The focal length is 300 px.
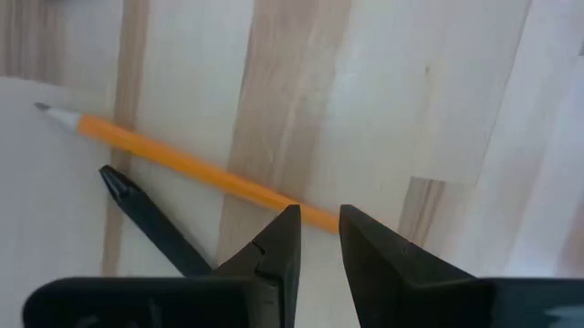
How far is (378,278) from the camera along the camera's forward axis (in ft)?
0.233

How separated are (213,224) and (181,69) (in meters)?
0.063

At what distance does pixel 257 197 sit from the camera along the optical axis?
5.04 inches

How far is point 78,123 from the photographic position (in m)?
0.105

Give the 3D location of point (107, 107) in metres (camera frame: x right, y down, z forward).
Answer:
(-0.067, -0.021, 0.106)

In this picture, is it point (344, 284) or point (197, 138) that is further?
point (344, 284)

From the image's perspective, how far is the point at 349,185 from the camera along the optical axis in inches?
5.49

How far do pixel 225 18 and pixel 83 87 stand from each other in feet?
0.184

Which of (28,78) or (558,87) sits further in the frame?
(558,87)

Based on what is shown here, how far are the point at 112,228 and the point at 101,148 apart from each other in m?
0.032

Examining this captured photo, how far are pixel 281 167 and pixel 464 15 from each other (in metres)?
0.111

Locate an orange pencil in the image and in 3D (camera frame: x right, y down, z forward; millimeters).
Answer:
(192, 169), at (-40, 1, 117)

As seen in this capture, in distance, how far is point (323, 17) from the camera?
0.393 ft

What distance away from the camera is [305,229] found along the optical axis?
0.454ft

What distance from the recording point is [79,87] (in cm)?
10.3

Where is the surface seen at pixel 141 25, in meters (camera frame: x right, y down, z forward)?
(-0.053, -0.049, 0.104)

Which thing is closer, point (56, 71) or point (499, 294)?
point (499, 294)

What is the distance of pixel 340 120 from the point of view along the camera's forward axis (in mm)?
131
